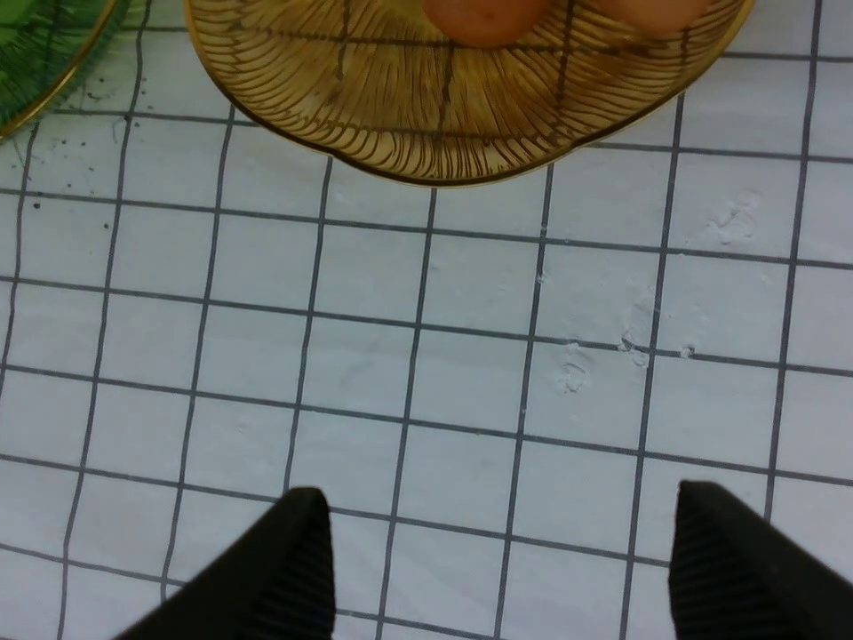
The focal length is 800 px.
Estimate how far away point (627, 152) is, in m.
0.32
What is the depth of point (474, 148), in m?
0.32
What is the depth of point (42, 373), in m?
0.37
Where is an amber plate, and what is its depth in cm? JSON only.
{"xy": [441, 114], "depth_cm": 33.6}
